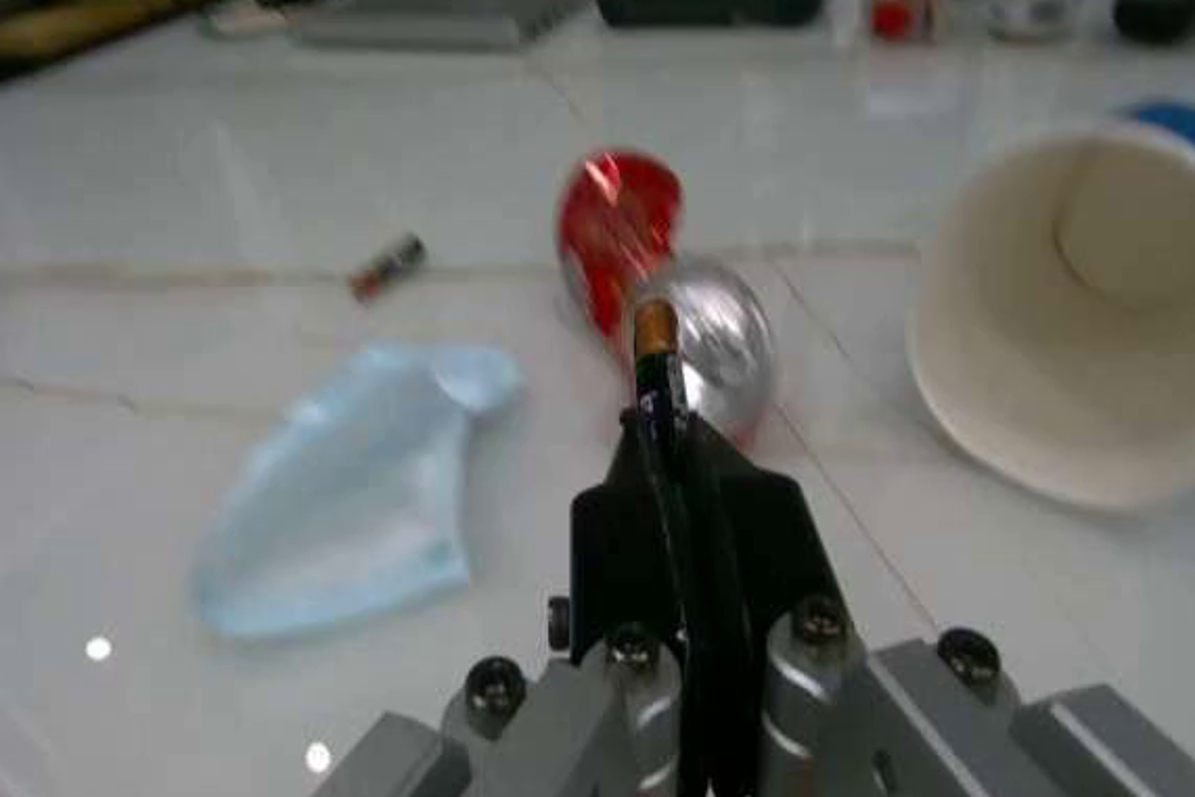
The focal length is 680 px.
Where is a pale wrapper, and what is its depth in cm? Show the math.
Pixel: (352, 496)
Edge pixels: (250, 459), (463, 523)
Apparent size = sqrt((463 - 250)**2 + (523 - 459)**2) = 222 px
True size ~ 8.3 cm
Distance from the camera = focal length * true size / apparent size = 680 * 8.3 / 222 = 25.4 cm
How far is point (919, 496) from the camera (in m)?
0.22
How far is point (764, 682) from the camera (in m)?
0.09
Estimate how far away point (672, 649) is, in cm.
9.2
